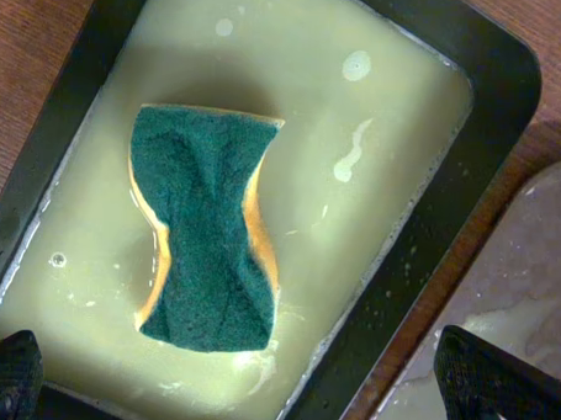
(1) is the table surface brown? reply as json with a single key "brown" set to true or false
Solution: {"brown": true}
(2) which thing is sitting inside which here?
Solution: the sponge is in the black tray
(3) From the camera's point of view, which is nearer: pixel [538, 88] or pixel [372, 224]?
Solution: Pixel [538, 88].
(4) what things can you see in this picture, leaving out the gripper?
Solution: a green and yellow sponge, a black tray, cloudy liquid, a greyish see-through item with a rounded corner, a brown table
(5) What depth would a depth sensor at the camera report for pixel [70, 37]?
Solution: 18.5 cm.
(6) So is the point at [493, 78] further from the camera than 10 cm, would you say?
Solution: Yes.
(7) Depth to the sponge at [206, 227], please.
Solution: 18.1 cm.
